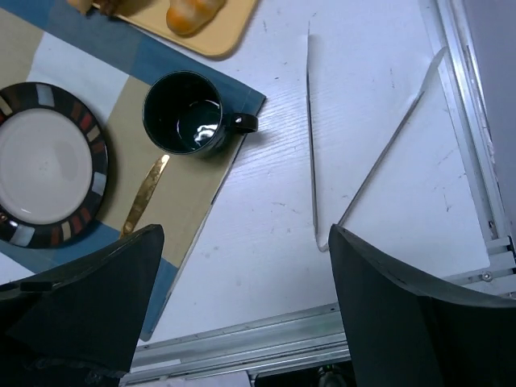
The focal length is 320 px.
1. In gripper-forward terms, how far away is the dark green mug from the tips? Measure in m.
Around 0.252 m to go.
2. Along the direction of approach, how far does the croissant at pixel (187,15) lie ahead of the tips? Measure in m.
Estimated 0.336 m.
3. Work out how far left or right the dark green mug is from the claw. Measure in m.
0.087 m left, roughly.
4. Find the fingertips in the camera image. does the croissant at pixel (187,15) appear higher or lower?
The croissant at pixel (187,15) is higher in the camera image.
